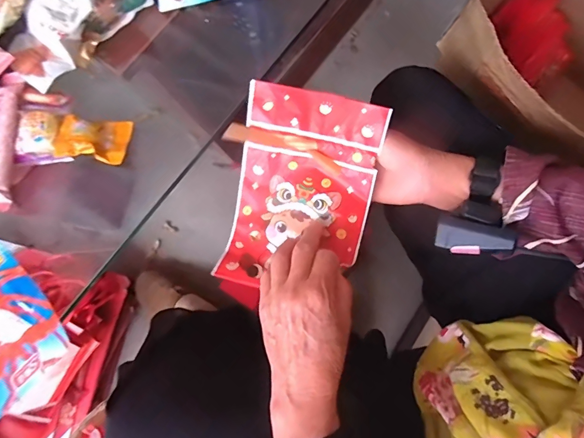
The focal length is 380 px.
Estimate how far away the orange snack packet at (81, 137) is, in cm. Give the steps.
Edges: (16, 134), (128, 149)
Physical size ≈ 11.1 cm
Apparent size = √((128 − 16)² + (149 − 134)²) = 113 px
Distance from the camera = focal length × physical size / apparent size = 380 × 11.1 / 113 = 37.3 cm
